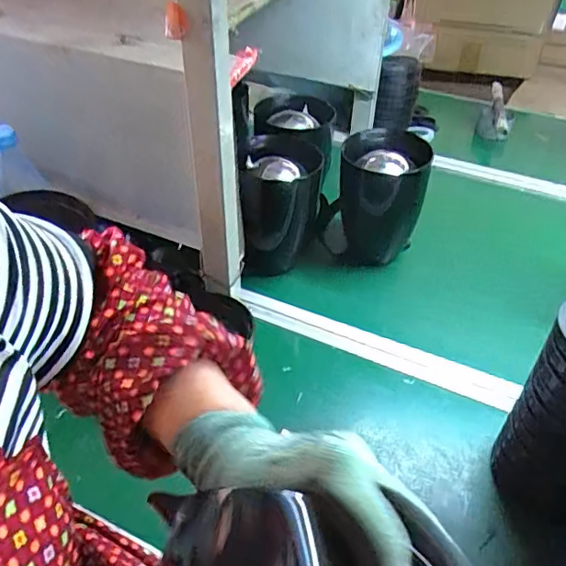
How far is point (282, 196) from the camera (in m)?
0.747
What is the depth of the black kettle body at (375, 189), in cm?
82.5
